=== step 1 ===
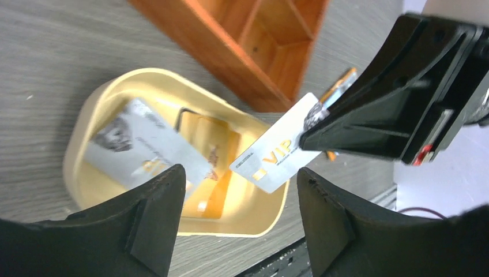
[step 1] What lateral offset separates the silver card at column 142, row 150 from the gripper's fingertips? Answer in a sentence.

Laterally, the silver card at column 142, row 150 lies away from the gripper tips by 7 centimeters to the left.

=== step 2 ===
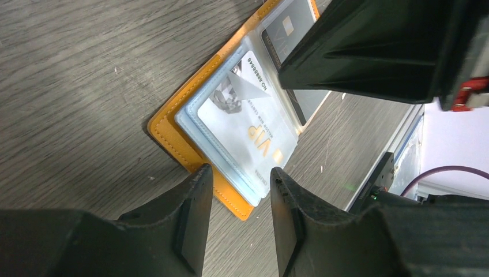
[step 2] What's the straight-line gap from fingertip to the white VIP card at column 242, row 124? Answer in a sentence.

The white VIP card at column 242, row 124 sits 3 centimeters from the gripper's fingertips.

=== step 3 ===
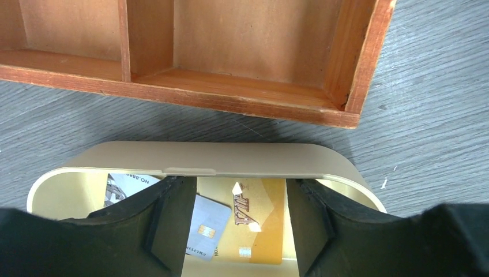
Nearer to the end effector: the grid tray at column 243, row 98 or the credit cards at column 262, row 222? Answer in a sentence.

In the comparison of the credit cards at column 262, row 222 and the grid tray at column 243, row 98, the gripper's nearest is the credit cards.

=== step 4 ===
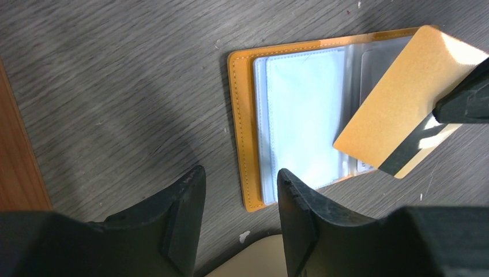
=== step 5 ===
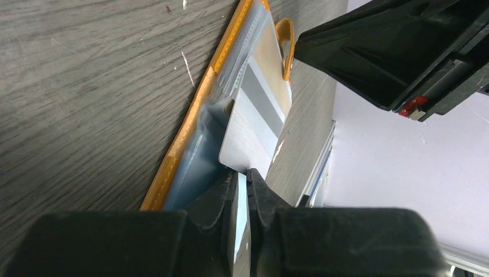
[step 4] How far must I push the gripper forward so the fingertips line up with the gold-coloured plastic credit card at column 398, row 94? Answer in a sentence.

The fingertips would draw even with the gold-coloured plastic credit card at column 398, row 94 after a forward move of 3 centimeters.

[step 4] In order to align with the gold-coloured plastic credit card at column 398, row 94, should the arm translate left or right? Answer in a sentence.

Aligning the TCP with the gold-coloured plastic credit card at column 398, row 94 requires a shift to the right.

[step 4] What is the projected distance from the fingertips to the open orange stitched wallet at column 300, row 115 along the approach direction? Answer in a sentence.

The approach-axis offset between the TCP and the open orange stitched wallet at column 300, row 115 is 3 centimeters.

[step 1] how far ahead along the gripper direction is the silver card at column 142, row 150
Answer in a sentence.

The remaining forward travel before the fingers are even with the silver card at column 142, row 150 is 3 centimeters.

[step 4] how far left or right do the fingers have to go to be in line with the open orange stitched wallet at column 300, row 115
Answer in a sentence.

The TCP must translate sideways to align with the open orange stitched wallet at column 300, row 115, by 4 centimeters to the right.

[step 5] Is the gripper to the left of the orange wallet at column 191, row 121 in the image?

no

